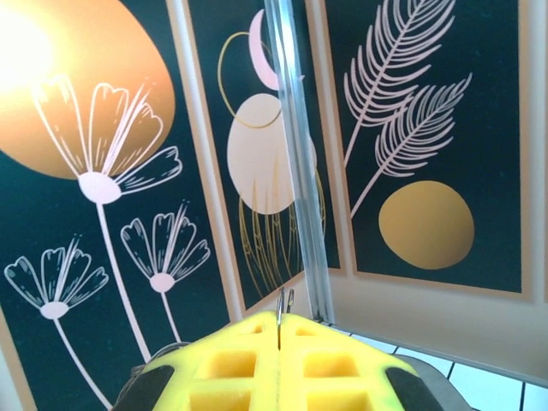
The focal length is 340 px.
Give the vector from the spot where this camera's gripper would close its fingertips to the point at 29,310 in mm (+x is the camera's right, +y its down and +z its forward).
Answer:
(-283, 85, 296)

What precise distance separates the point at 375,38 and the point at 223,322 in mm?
595

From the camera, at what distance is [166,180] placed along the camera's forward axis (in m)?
0.529

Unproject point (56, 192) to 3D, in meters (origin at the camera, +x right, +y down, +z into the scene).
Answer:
(-0.264, -0.019, 0.410)

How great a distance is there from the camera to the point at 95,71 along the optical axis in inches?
17.45

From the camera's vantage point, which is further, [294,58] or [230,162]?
[294,58]

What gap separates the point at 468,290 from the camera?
2.087 ft

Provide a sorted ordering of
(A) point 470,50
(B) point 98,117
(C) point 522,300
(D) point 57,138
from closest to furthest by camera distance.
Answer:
(D) point 57,138, (B) point 98,117, (A) point 470,50, (C) point 522,300

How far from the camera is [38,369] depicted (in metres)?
0.396

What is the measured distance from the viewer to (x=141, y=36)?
49.3cm

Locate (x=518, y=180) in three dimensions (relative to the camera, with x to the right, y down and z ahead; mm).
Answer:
(400, -44, 545)

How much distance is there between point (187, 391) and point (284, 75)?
74.4cm

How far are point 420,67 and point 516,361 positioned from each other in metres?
0.560

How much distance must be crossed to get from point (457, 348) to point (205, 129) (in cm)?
65.0

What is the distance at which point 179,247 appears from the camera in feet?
1.800

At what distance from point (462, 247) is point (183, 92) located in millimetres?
568

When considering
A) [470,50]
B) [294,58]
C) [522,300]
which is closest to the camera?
[470,50]

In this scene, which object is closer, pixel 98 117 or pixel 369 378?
pixel 369 378

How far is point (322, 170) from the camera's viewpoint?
30.17 inches

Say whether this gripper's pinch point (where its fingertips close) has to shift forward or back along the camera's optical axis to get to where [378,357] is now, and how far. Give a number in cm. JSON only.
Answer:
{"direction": "back", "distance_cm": 2.6}

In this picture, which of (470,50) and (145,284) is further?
(470,50)

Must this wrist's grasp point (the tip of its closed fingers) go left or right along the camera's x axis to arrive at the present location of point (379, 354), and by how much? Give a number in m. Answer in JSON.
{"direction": "right", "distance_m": 0.021}

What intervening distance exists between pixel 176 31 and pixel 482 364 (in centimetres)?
78.4

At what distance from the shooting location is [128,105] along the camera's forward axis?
478mm

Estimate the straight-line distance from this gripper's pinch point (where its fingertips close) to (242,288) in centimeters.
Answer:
58.6

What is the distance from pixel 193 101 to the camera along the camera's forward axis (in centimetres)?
56.6

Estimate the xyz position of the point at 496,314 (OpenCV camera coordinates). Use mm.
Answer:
(412, 197, 616)
